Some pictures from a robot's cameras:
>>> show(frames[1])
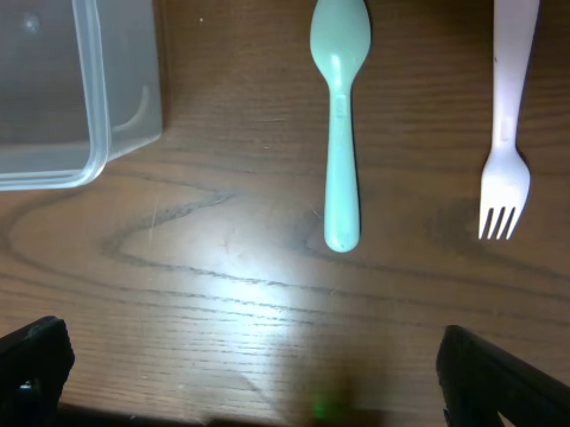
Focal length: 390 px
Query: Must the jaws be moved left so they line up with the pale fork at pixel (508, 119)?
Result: no
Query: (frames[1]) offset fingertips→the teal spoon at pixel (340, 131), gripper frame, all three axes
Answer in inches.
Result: right: 2.2 inches, up: 0.7 inches, forward: 6.4 inches
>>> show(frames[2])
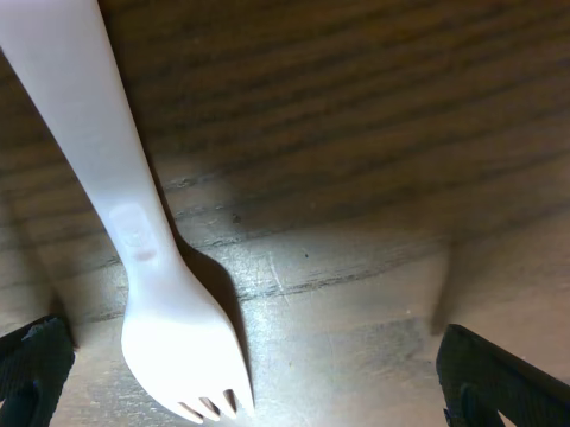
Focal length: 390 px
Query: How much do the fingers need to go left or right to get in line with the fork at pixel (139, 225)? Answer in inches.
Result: left: 0.9 inches
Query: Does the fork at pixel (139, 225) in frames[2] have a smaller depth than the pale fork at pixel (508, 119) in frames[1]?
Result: yes
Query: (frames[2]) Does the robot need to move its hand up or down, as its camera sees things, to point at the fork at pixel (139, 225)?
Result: up
